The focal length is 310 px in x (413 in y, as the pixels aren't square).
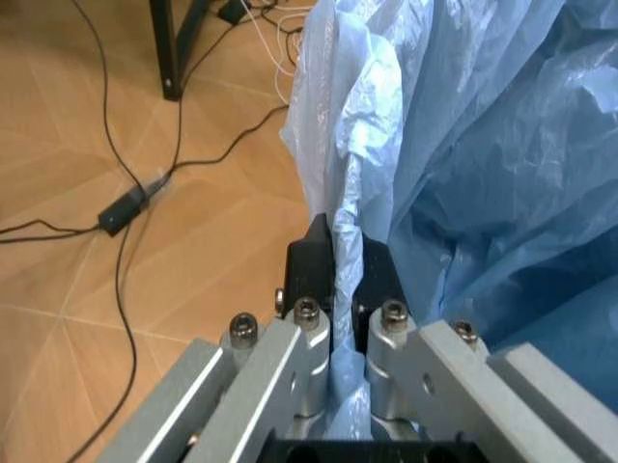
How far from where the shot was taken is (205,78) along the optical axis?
122.7 centimetres

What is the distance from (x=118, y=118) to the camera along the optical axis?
3.467 ft

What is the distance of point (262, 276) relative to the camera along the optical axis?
34.94 inches

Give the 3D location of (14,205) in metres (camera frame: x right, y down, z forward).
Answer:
(-0.804, -0.058, 0.850)

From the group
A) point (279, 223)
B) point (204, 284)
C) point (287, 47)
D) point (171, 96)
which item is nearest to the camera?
point (204, 284)

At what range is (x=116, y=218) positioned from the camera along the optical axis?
85.7cm

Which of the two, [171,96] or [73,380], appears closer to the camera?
[73,380]

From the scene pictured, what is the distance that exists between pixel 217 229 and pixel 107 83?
0.639 m

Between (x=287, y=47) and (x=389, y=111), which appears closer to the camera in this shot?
(x=389, y=111)

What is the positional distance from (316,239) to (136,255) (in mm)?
871

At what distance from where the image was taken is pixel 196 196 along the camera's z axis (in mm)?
970

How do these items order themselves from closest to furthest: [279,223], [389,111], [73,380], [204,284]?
1. [389,111]
2. [73,380]
3. [204,284]
4. [279,223]

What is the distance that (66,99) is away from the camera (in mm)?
1054

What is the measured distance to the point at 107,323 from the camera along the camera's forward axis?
75.6cm

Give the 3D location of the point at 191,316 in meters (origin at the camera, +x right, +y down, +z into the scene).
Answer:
(-0.299, 0.159, 0.801)

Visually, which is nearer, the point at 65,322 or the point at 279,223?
the point at 65,322

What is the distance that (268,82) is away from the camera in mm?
1285

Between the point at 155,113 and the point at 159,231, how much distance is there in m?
0.393

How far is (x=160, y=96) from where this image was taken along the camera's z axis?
1.138m

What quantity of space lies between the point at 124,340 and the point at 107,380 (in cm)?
7.4

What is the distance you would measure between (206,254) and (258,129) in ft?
1.424

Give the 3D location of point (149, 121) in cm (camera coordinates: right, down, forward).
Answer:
(-55.0, -29.4, 107.6)

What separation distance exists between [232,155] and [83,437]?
702 mm
